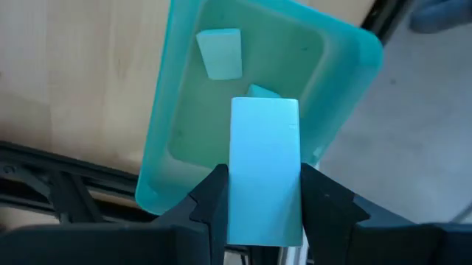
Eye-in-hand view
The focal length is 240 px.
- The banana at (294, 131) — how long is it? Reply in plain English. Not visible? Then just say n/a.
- n/a
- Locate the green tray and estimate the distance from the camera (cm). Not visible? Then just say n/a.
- (181, 88), 20.2 cm
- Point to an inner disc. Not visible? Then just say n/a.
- n/a
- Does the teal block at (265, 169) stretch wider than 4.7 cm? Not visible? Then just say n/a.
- nope
